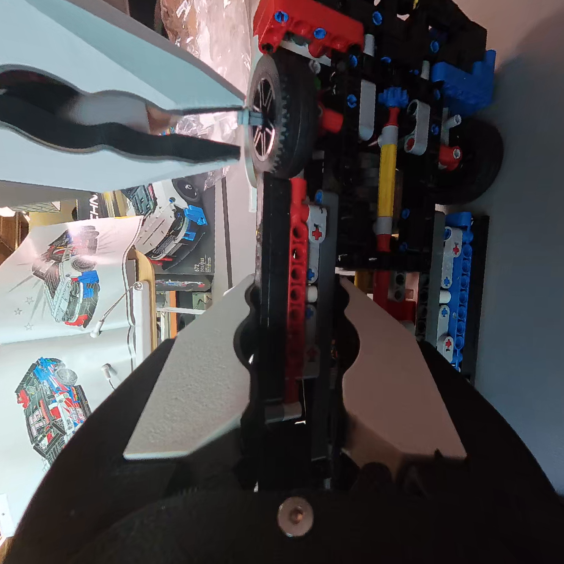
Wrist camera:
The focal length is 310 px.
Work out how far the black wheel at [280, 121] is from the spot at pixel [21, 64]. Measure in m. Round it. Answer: 0.08
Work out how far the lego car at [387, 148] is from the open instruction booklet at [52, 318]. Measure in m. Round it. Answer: 0.50
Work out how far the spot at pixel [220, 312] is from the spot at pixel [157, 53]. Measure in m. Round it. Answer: 0.08
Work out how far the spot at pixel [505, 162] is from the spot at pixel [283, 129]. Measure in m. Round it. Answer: 0.13
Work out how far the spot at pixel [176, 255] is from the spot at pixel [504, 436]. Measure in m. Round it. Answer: 0.70
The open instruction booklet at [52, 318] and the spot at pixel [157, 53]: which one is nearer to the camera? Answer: spot at pixel [157, 53]
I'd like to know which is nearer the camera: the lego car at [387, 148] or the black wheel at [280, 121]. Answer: black wheel
